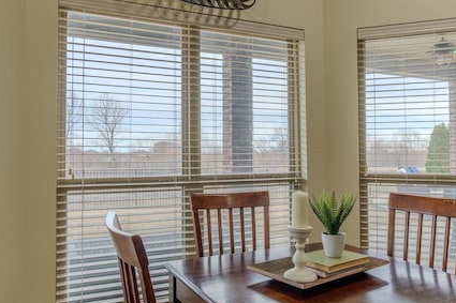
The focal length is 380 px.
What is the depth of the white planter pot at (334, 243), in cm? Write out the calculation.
Opposite edges: (333, 234), (333, 258)
Physical span ~ 9.6 cm
Span in pixels = 258 - 234 = 24 px
Depth = focal length * physical span / span in pixels = 380 * 9.6 / 24 = 152.0 cm
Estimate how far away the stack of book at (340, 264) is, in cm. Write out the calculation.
Opposite edges: (304, 259), (369, 261)
Physical span ~ 25.0 cm
Span in pixels = sqrt((369 - 304)**2 + (261 - 259)**2) = 65 px
Depth = focal length * physical span / span in pixels = 380 * 25.0 / 65 = 146.2 cm
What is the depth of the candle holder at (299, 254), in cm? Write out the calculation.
Opposite edges: (300, 226), (299, 283)
Physical span ~ 20.1 cm
Span in pixels = sqrt((300 - 299)**2 + (283 - 226)**2) = 57 px
Depth = focal length * physical span / span in pixels = 380 * 20.1 / 57 = 134.0 cm
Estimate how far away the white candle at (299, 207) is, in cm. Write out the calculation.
Opposite edges: (299, 190), (300, 228)
Physical span ~ 13.3 cm
Span in pixels = sqrt((300 - 299)**2 + (228 - 190)**2) = 38 px
Depth = focal length * physical span / span in pixels = 380 * 13.3 / 38 = 133.0 cm
